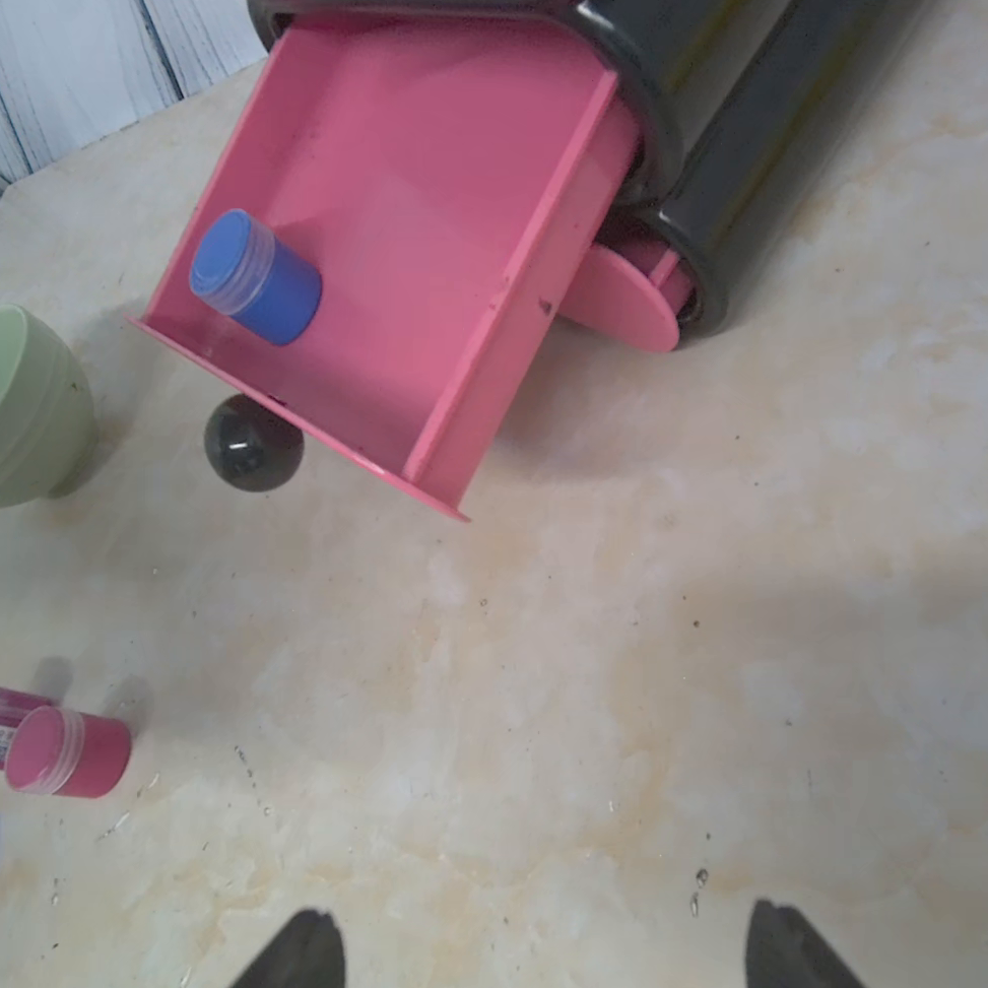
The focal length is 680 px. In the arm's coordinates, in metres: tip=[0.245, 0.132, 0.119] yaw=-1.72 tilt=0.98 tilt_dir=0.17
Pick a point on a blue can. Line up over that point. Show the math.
Blue can: pixel (251, 278)
Where the gripper would land: (723, 899)
Offset right in the picture ≈ -0.121 m
Offset up in the picture ≈ 0.173 m
Picture right, in the arm's axes = (cos(yaw), sin(yaw)) = (cos(-1.72), sin(-1.72)) = (-0.149, -0.989)
Picture up, in the arm's axes = (-sin(yaw), cos(yaw)) = (0.989, -0.149)
Move = offset right · picture right + offset up · picture up = -0.121 · (-0.149, -0.989) + 0.173 · (0.989, -0.149) = (0.189, 0.094) m
Goal = tip + move = (0.245, 0.132) + (0.189, 0.094) = (0.434, 0.226) m
Length of the move = √(0.189² + 0.094²) = 0.211 m
Lined up before the move (within 0.02 m)? 0.211 ≥ 0.02, so no
